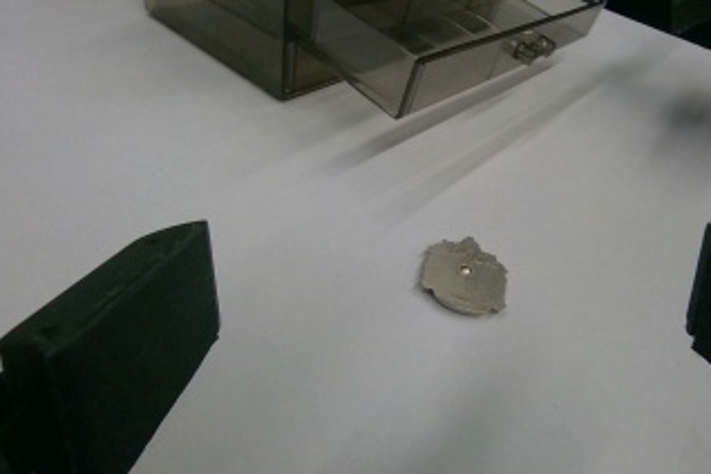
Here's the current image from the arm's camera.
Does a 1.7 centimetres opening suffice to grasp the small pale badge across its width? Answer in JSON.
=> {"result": false}
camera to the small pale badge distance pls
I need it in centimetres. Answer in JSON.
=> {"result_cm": 19.7}
